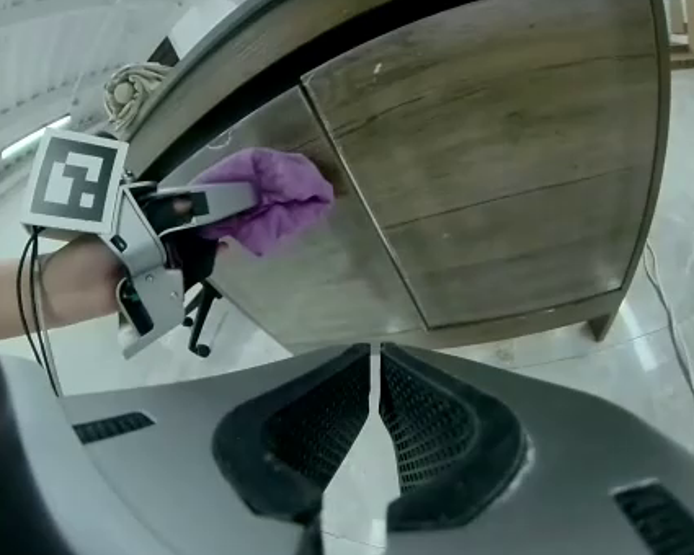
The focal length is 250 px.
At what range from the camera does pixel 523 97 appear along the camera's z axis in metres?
0.152

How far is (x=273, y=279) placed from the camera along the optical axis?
1.448 ft

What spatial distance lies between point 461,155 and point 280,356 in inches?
35.19

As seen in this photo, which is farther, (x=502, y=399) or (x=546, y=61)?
(x=546, y=61)

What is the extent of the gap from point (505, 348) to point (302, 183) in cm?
60.5

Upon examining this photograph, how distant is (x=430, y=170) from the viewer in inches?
9.21

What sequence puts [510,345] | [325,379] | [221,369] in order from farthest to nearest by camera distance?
[221,369] → [510,345] → [325,379]

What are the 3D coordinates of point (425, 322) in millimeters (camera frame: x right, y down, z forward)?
(144, 87, 452)

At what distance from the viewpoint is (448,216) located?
27.2 cm

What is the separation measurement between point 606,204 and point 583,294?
0.189 m

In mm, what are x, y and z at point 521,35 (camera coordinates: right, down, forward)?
(145, -197, 112)

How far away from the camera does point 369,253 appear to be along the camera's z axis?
0.346m

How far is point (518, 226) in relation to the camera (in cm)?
25.8

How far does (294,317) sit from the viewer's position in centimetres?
52.5

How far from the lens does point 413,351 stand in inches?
4.03

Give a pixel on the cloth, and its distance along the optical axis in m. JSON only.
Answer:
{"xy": [280, 195], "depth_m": 0.239}

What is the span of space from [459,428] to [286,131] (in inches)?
11.00

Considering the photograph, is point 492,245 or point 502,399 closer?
point 502,399
